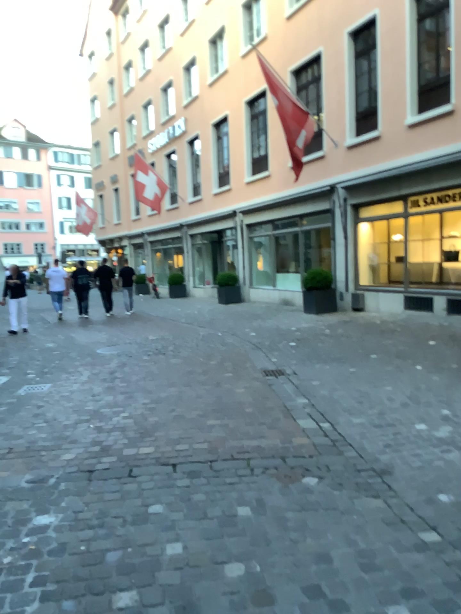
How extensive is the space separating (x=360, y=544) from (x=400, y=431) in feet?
5.32

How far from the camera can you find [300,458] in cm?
341

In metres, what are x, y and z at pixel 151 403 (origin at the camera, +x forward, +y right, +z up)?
(4.82, -0.75, -0.98)

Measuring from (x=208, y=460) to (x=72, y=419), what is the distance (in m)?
1.64

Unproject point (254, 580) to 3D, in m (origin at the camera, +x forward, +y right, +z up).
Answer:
(2.09, 0.10, -1.16)

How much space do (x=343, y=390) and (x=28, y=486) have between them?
2.94 meters

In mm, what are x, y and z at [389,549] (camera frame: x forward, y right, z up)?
(2309, 731, -1143)

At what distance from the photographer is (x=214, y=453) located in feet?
11.5

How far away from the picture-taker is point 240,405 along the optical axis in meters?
4.63

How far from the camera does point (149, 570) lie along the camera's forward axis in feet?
7.07

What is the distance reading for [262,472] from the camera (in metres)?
3.18

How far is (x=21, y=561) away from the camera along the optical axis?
89.2 inches

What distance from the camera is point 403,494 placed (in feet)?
9.32

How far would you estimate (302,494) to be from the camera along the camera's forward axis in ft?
9.44

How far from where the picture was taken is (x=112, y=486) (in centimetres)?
301
